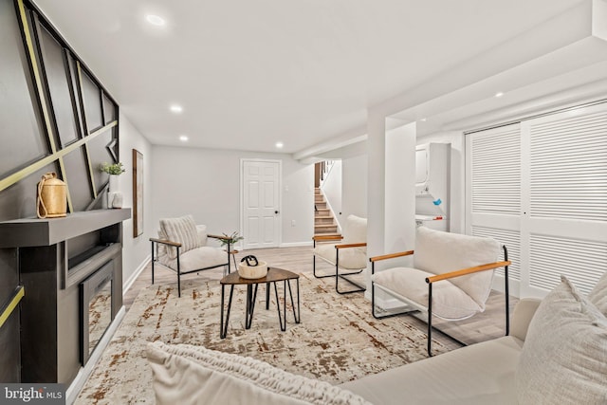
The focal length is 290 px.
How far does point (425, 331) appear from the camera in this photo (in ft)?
8.74

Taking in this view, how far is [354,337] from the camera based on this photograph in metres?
2.54

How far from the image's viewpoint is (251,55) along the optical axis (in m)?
2.20

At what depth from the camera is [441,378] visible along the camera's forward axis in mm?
1255

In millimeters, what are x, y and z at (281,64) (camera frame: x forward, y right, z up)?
(2361, -179, 1106)

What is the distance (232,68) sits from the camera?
2.43m

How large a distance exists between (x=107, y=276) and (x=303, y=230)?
508 cm

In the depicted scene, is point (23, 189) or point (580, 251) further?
point (580, 251)

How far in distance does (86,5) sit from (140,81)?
3.61 ft

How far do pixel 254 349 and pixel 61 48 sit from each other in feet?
8.49

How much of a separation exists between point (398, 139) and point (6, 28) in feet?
10.2

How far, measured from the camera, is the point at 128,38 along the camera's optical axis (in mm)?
1956

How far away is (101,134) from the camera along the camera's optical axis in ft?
9.25

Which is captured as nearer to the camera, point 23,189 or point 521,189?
point 23,189

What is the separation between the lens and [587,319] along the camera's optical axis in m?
0.87

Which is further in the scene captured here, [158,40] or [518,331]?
[158,40]

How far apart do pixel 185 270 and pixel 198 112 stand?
1.98 metres

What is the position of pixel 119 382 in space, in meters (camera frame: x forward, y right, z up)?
(1.93, -1.21, -1.18)

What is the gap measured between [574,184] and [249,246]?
18.4 ft

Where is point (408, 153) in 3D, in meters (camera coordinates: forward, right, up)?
(3.31, 1.18, 0.56)

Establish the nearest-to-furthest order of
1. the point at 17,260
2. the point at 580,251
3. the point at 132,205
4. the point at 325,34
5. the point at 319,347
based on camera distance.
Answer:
the point at 17,260 → the point at 325,34 → the point at 319,347 → the point at 580,251 → the point at 132,205

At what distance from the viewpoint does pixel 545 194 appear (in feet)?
10.5

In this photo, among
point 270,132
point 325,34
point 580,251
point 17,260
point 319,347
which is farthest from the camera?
point 270,132
